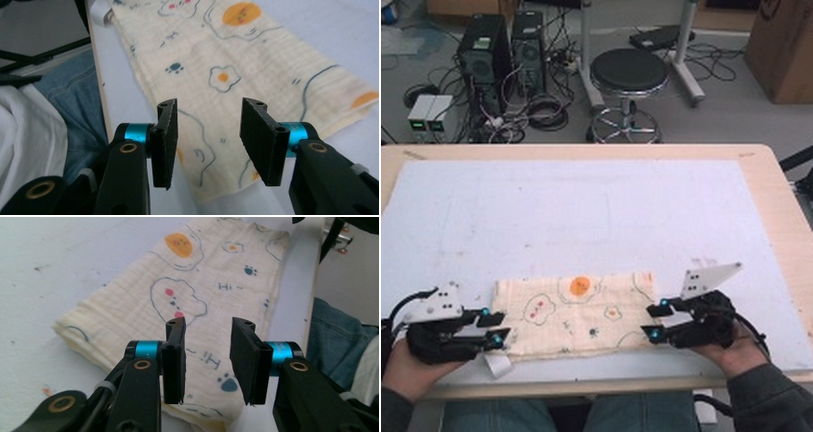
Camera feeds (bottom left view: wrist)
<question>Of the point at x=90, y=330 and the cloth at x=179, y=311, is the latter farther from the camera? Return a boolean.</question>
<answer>true</answer>
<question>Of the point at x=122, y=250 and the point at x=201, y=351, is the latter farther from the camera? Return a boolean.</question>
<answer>false</answer>
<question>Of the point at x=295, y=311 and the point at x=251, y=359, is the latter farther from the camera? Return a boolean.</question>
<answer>false</answer>
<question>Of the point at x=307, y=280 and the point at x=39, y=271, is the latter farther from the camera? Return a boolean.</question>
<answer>false</answer>
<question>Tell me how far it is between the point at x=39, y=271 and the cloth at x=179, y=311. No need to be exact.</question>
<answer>147 mm</answer>
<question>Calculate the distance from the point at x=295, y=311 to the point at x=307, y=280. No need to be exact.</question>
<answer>65 mm</answer>
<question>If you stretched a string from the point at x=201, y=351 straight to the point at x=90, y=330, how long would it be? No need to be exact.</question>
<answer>85 mm</answer>
